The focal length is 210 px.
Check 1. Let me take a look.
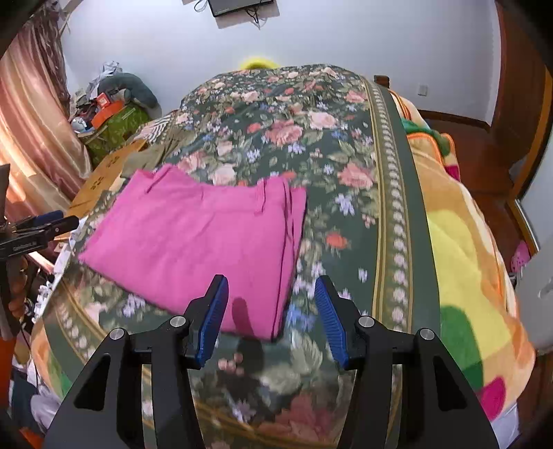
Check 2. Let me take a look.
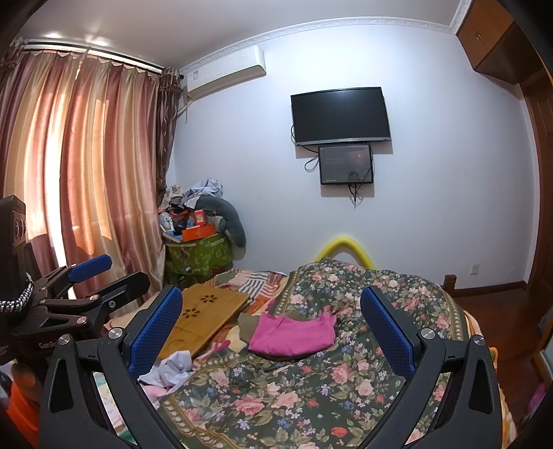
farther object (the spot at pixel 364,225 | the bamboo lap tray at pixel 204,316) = the spot at pixel 364,225
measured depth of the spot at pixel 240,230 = 1867 millimeters
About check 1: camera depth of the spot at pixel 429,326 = 124 millimeters
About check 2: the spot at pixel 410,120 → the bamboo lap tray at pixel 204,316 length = 1854 millimeters
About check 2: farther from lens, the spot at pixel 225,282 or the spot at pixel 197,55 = the spot at pixel 197,55
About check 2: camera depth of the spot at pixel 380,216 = 1486 millimeters
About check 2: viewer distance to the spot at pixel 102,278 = 1177 millimeters
